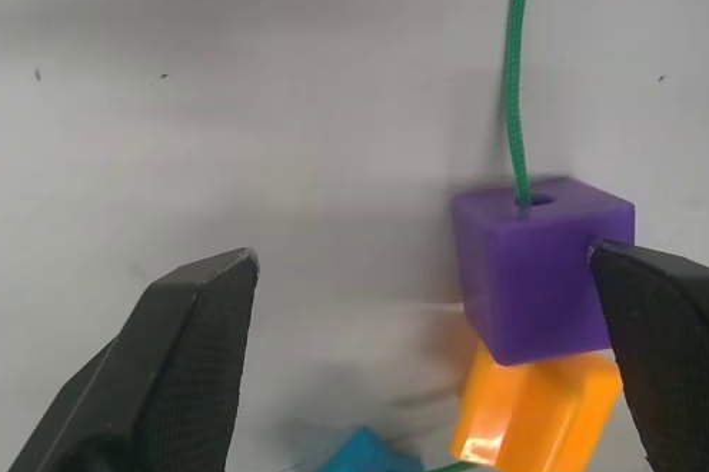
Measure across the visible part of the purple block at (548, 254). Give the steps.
True size ≈ 3.5 cm
Endpoints: (539, 184), (562, 354)
Size in pixels = √((562 - 539)² + (354 - 184)²) = 172 px
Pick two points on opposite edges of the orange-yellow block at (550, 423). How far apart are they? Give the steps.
True size ≈ 2.9 cm
Endpoints: (465, 391), (598, 441)
Size in pixels = √((598 - 465)² + (441 - 391)²) = 142 px
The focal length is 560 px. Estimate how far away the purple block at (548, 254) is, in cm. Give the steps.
Distance from the camera = focal length × true size / size in pixels = 560 × 3.5 / 172 = 11.4 cm
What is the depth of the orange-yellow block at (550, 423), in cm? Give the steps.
Distance from the camera = focal length × true size / size in pixels = 560 × 2.9 / 142 = 11.4 cm
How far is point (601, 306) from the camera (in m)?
0.11
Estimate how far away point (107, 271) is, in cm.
12.9
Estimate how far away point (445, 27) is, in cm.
11.8
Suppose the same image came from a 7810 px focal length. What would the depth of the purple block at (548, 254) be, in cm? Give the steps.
Distance from the camera = focal length × true size / size in pixels = 7810 × 3.5 / 172 = 158.9 cm
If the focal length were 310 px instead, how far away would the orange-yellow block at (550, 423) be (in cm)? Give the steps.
Distance from the camera = focal length × true size / size in pixels = 310 × 2.9 / 142 = 6.3 cm
